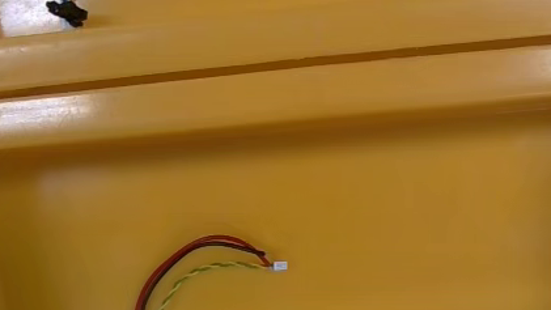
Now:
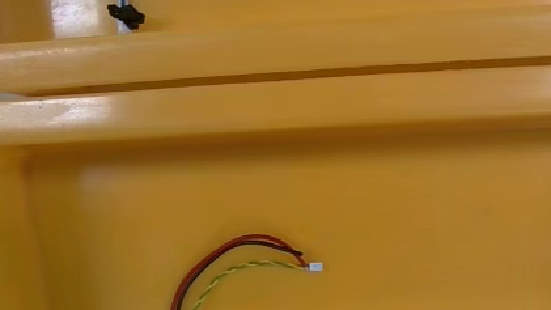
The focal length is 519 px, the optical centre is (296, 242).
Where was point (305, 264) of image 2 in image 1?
[269, 264]
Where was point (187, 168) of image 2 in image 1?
[142, 168]
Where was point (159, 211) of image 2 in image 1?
[115, 214]
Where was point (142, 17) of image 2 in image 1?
[84, 13]
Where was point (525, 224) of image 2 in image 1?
[493, 213]
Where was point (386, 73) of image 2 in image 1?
[332, 63]
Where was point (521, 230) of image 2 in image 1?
[489, 220]
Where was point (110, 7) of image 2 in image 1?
[49, 4]
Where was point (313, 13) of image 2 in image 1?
[264, 3]
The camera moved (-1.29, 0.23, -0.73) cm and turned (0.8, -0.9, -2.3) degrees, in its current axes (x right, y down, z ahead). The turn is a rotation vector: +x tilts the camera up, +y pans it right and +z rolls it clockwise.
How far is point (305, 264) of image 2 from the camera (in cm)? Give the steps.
In image 1: (269, 264)
Lens distortion: small
With the camera's turn undone = (269, 264) rotated by (-0.8, 0.9, 2.3) degrees = (276, 270)
Shift in x = 276 − 305 = -29 px
Pixels from centre = 276 − 296 = -20 px
Depth = (focal length × move right − pixels from centre × move ahead) ÷ shift = (519 × (-1.29) − (-20) × (-0.73)) ÷ (-29) = (-669.51 − 14.6) ÷ (-29) = -684.11 ÷ (-29) = 23.6 cm
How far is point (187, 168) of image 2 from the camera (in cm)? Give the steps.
In image 1: (142, 168)
Lens distortion: small
With the camera's turn undone = (142, 168) rotated by (-0.8, 0.9, 2.3) degrees = (154, 170)
Shift in x = 154 − 187 = -33 px
Pixels from centre = 154 − 296 = -142 px
Depth = (focal length × move right − pixels from centre × move ahead) ÷ shift = (519 × (-1.29) − (-142) × (-0.73)) ÷ (-33) = (-669.51 − 103.66) ÷ (-33) = -773.17 ÷ (-33) = 23.4 cm
